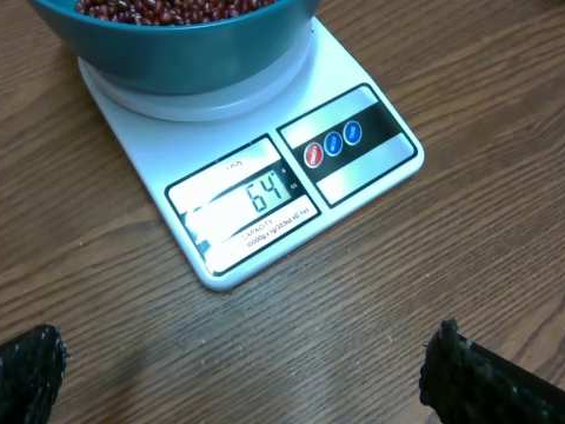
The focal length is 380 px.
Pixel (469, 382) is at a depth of 8 centimeters.
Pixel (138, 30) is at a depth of 14 centimeters.
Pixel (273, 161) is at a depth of 21 centimeters.
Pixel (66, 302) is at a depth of 19 centimeters.
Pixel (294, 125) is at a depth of 22 centimeters.
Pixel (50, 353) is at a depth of 8 centimeters.
